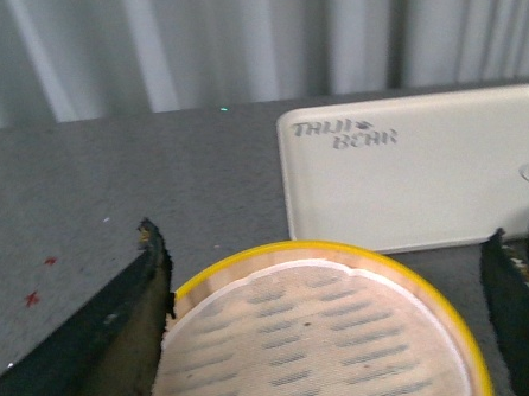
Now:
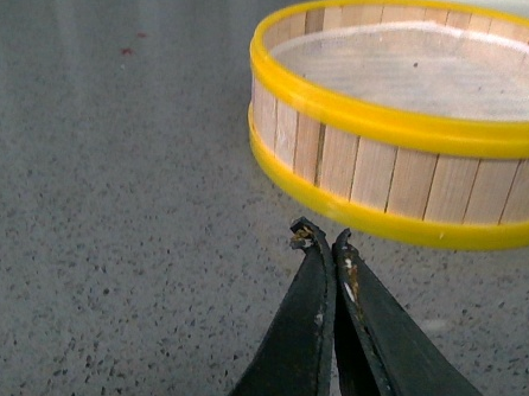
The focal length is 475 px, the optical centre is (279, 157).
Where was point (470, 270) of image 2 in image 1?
out of view
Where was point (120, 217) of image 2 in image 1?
out of view
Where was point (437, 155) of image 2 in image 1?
out of view
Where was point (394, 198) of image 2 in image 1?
out of view
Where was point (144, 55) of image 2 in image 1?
[49, 302]
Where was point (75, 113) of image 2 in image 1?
out of view
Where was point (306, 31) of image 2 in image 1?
[191, 307]
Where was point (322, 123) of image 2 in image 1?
out of view
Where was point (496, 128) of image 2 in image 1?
out of view
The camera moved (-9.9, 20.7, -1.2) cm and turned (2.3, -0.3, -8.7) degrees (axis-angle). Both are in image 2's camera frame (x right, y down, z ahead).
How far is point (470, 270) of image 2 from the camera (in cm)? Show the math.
Match in image 1: out of view, so can't triangulate
Estimated depth ≈ 21.3 cm
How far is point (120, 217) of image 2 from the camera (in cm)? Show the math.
Match in image 1: out of view, so can't triangulate
Estimated depth ≈ 23.4 cm
